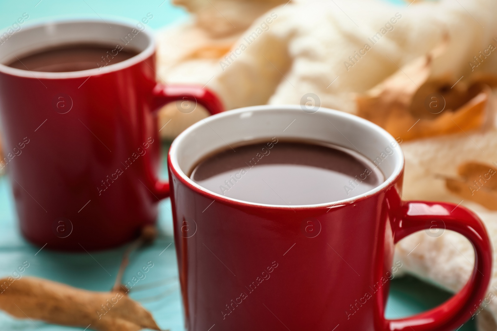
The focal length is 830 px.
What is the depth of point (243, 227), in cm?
27.1
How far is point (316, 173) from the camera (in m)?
0.32
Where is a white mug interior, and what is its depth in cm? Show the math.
Location: (286, 129)
Edges: (177, 137), (397, 143)
Apparent size = sqrt((397 - 177)^2 + (143 - 137)^2) = 220 px
Physical size: about 8.5 cm
Depth = focal length * physical size / apparent size = 830 * 8.5 / 220 = 32.1 cm
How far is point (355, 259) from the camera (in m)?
0.28
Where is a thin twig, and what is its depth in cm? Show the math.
Location: (132, 247)
Edges: (112, 291), (151, 225)
Apparent size = sqrt((151 - 112)^2 + (291 - 225)^2) = 77 px
Physical size: about 3.5 cm
Depth = focal length * physical size / apparent size = 830 * 3.5 / 77 = 37.7 cm
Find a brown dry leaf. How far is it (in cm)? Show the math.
Location: (426, 101)
Edges: (356, 101), (487, 101)
Apparent size = 487 - 356 = 131 px
Physical size: about 6.0 cm
Depth = focal length * physical size / apparent size = 830 * 6.0 / 131 = 38.0 cm
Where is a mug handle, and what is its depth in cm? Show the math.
Location: (175, 95)
Edges: (154, 194), (190, 85)
Apparent size = sqrt((190 - 154)^2 + (194 - 85)^2) = 115 px
Physical size: about 5.1 cm
Depth = focal length * physical size / apparent size = 830 * 5.1 / 115 = 36.8 cm
